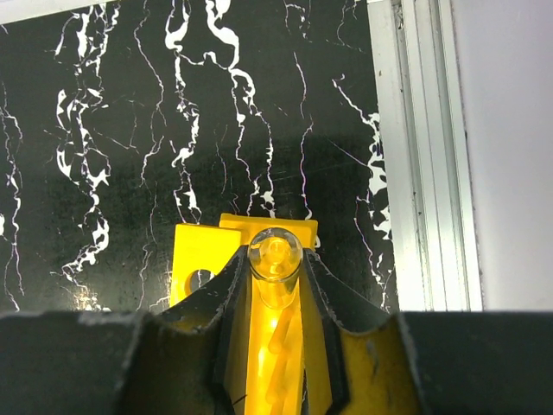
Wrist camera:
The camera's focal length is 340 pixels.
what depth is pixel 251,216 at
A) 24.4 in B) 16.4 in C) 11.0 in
C)
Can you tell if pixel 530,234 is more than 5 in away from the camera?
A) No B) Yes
B)
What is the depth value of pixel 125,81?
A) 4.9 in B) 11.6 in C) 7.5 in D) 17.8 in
B)
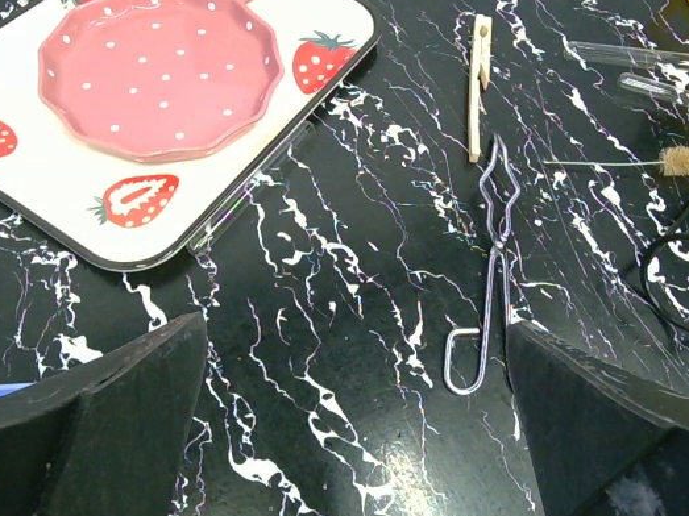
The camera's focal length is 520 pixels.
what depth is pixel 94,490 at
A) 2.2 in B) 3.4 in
B)
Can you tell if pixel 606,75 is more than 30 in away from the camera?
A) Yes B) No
B)
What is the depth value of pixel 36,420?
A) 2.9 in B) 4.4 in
A)
